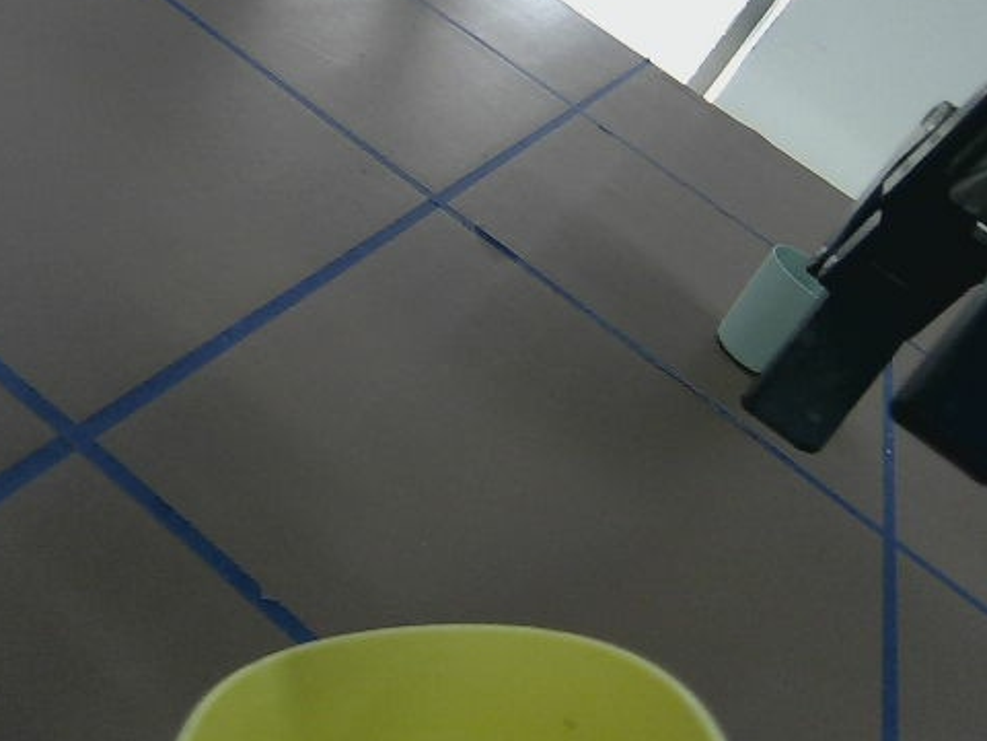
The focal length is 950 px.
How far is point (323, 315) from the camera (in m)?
0.552
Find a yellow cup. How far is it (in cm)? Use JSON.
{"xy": [436, 709], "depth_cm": 16.8}
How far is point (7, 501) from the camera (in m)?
0.365
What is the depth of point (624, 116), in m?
1.124
